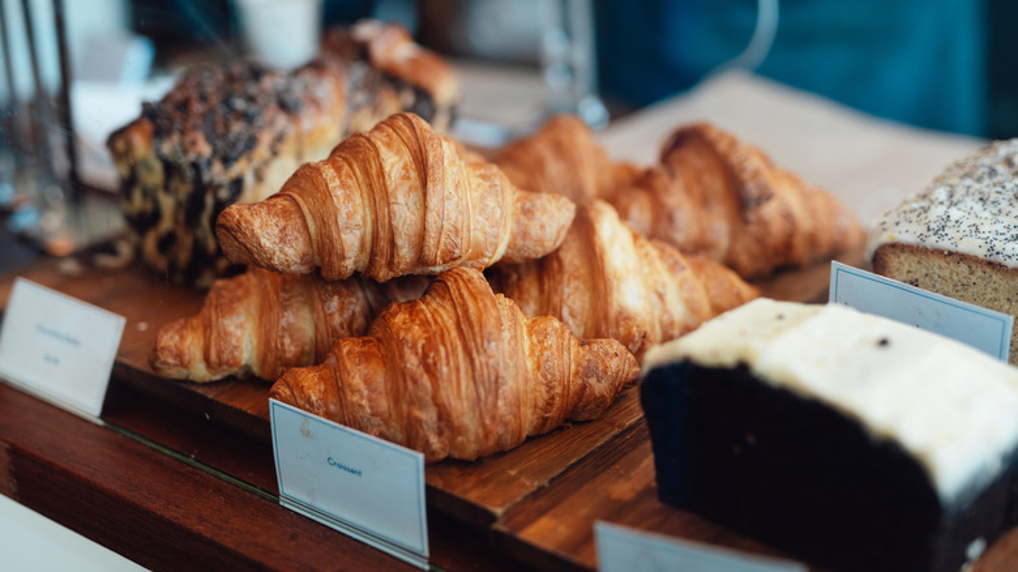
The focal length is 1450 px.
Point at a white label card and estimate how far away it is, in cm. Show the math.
Position in the image: (922, 310)
Endpoints: (830, 278), (1010, 338)
Apparent size = sqrt((1010 - 830)**2 + (338 - 278)**2) = 190 px
Actual size ~ 8.0 cm
Depth = focal length * actual size / apparent size = 1450 * 8.0 / 190 = 61.1 cm
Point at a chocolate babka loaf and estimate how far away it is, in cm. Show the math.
Position in the image: (259, 136)
Endpoints: (123, 209), (420, 47)
Apparent size = sqrt((420 - 123)**2 + (209 - 47)**2) = 338 px
Actual size ~ 17.9 cm
Depth = focal length * actual size / apparent size = 1450 * 17.9 / 338 = 76.8 cm
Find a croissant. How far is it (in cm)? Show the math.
Position in the image: (460, 372)
Endpoints: (272, 388), (637, 367)
Apparent size = sqrt((637 - 272)**2 + (388 - 367)**2) = 366 px
Actual size ~ 15.2 cm
Depth = focal length * actual size / apparent size = 1450 * 15.2 / 366 = 60.2 cm
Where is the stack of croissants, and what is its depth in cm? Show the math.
Position in the image: (490, 274)
Endpoints: (161, 337), (850, 212)
Apparent size = sqrt((850 - 161)**2 + (337 - 212)**2) = 700 px
Actual size ~ 31.5 cm
Depth = focal length * actual size / apparent size = 1450 * 31.5 / 700 = 65.2 cm
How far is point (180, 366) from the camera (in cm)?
67.1
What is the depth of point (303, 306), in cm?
66.4
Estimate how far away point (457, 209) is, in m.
0.622
